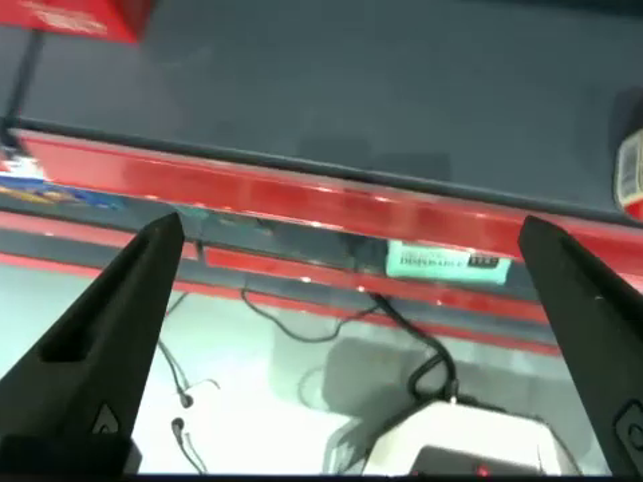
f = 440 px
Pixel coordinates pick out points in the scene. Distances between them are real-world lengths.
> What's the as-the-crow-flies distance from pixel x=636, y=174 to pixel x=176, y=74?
About 27.6 centimetres, straight-line.
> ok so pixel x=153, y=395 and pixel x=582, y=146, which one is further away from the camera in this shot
Looks like pixel x=153, y=395.
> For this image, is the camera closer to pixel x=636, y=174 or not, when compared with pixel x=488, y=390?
Yes.
